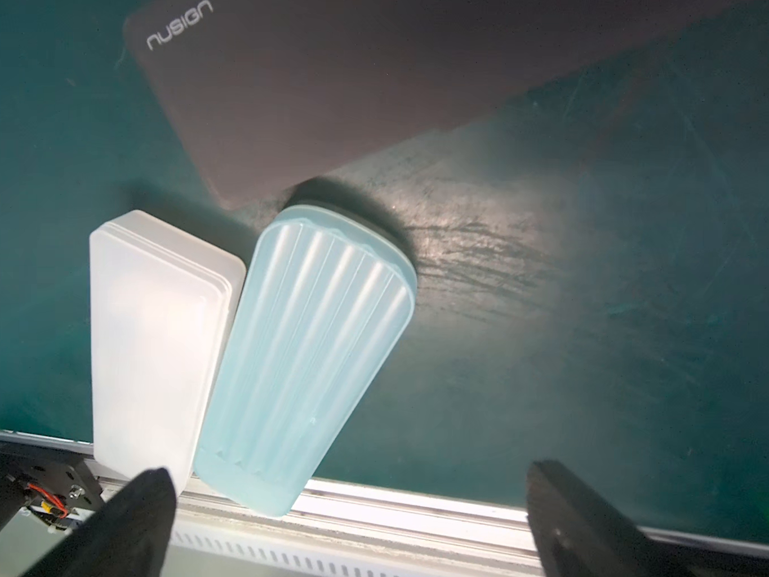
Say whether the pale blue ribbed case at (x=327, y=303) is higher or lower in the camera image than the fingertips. higher
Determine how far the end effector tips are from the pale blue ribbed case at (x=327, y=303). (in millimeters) 87
